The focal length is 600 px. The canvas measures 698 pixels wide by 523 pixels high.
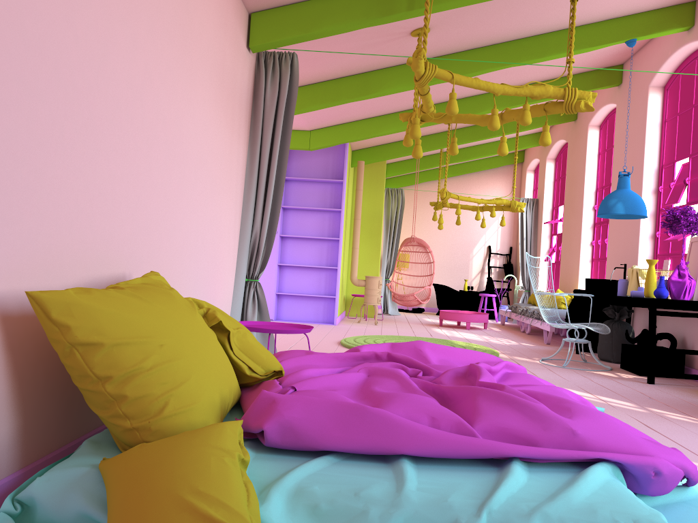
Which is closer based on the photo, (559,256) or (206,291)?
(206,291)

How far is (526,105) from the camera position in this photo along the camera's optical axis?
4.93 meters

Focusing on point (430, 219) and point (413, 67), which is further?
point (430, 219)

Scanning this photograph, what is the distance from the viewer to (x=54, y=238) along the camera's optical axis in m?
2.26

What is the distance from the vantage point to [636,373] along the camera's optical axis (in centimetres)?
631

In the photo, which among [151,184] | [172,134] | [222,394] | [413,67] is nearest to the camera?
[222,394]

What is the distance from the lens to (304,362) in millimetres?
3081

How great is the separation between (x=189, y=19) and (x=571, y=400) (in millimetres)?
2947

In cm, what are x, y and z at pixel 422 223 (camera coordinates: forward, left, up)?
(1508, -185, 112)

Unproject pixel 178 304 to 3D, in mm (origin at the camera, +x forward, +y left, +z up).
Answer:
(2403, 676, -144)

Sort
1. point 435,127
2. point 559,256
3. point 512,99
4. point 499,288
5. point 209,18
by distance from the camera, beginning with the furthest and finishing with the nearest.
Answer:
point 499,288 > point 559,256 > point 435,127 > point 512,99 > point 209,18

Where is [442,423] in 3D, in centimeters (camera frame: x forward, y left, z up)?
(220, -34, -57)

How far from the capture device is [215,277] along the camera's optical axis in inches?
175

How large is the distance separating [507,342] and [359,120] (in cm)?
393

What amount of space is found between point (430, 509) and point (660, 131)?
749 cm

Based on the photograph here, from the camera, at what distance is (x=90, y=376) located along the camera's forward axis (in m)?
1.96

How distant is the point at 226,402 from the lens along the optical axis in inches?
93.0

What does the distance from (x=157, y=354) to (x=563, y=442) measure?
1484 millimetres

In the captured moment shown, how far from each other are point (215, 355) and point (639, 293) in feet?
18.0

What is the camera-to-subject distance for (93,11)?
2.44 meters

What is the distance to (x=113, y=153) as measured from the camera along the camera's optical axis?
2.69 m

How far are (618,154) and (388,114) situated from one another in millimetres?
3359
